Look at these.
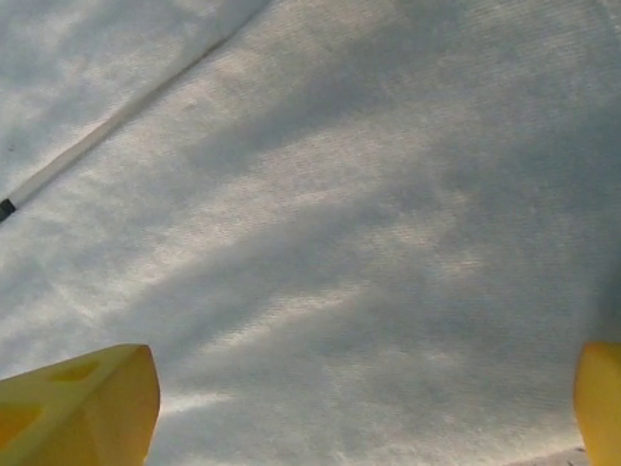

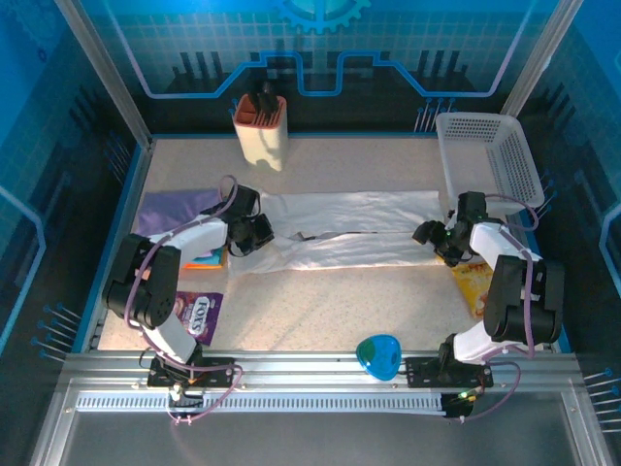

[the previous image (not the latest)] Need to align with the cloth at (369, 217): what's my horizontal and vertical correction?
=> right 1 mm, up 7 mm
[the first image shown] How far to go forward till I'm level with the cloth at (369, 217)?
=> 38 mm
